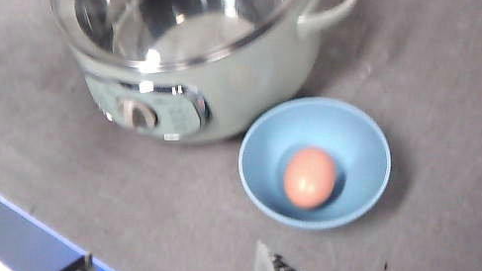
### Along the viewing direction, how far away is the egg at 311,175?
Around 38.2 cm.

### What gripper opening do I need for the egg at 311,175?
Maybe 4.3 cm.

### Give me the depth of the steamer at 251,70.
The depth is 36.2 cm.

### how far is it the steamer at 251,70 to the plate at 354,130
Around 10.7 cm.

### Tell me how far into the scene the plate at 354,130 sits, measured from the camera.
The depth is 38.9 cm.

